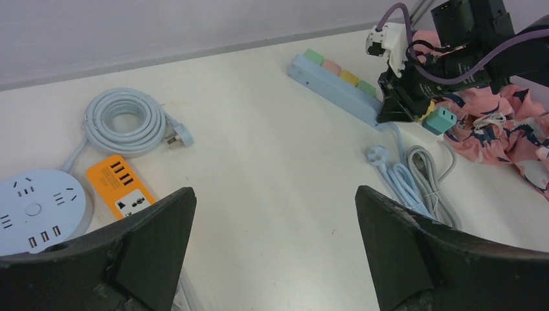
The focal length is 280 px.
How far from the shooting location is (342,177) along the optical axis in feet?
1.631

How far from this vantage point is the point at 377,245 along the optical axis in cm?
11.8

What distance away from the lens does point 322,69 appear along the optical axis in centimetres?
54.1

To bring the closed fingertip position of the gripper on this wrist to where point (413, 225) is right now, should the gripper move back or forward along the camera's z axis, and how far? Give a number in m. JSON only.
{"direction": "back", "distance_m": 0.059}

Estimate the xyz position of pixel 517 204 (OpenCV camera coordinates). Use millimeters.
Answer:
(496, 100, 577)

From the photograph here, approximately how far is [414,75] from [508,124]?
34.5cm

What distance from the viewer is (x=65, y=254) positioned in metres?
0.063

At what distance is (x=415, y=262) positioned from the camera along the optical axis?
0.085 metres

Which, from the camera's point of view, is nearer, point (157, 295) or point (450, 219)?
point (157, 295)

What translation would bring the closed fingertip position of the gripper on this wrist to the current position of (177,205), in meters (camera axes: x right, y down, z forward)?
(-0.042, 0.003, -0.028)

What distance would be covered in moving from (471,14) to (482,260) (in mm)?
401

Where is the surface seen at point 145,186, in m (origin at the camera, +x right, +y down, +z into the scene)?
(-0.193, 0.044, 0.403)

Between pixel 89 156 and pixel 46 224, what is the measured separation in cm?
10.8

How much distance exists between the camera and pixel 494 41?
337 millimetres

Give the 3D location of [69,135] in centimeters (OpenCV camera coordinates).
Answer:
(-30.6, -3.0, 40.5)

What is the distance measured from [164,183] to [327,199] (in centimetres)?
26.0

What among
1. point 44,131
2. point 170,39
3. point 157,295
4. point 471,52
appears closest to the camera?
point 157,295

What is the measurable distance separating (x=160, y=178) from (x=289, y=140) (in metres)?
0.221

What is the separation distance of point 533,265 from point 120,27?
52.6cm

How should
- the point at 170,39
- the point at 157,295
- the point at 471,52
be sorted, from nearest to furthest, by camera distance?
1. the point at 157,295
2. the point at 471,52
3. the point at 170,39

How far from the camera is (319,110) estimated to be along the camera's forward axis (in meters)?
0.550

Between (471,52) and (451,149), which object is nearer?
(471,52)

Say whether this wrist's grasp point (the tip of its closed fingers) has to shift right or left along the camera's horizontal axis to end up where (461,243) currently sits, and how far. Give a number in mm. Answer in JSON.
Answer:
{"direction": "right", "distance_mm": 50}

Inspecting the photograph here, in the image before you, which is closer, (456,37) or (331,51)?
(456,37)

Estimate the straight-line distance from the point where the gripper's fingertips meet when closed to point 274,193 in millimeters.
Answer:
305

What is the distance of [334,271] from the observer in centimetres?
42.3

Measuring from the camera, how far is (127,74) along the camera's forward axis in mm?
473
